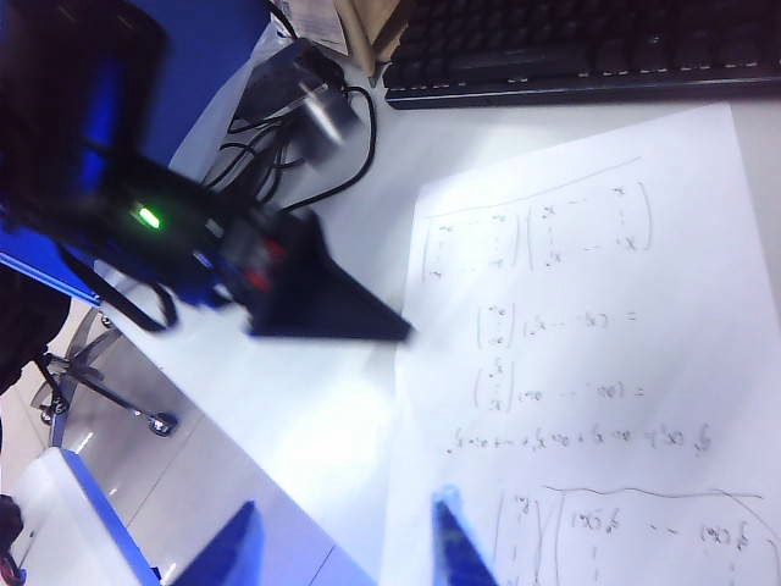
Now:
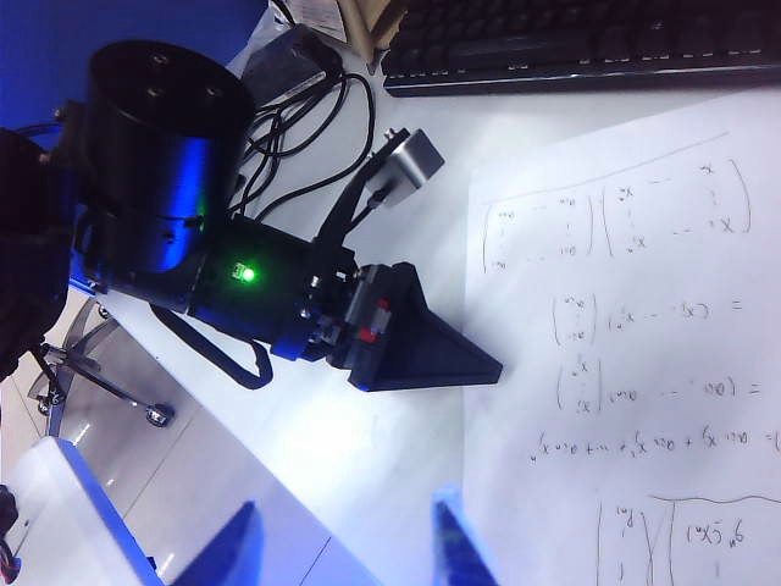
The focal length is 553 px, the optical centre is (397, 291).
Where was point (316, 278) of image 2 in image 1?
moved
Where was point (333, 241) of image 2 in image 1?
moved
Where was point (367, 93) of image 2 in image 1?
[369, 106]
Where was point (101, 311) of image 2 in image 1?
[104, 321]
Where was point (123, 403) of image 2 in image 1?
[126, 412]
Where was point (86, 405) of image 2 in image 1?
[89, 415]
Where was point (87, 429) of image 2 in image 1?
[89, 438]
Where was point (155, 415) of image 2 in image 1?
[158, 424]
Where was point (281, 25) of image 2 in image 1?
[283, 38]
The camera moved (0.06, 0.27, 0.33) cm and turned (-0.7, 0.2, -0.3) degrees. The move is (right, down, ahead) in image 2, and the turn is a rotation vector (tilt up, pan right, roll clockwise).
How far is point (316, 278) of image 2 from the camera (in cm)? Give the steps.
Match in image 1: it moved, so can't triangulate
Depth: about 25.9 cm
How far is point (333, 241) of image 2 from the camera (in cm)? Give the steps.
Match in image 1: it moved, so can't triangulate
Depth: about 26.3 cm
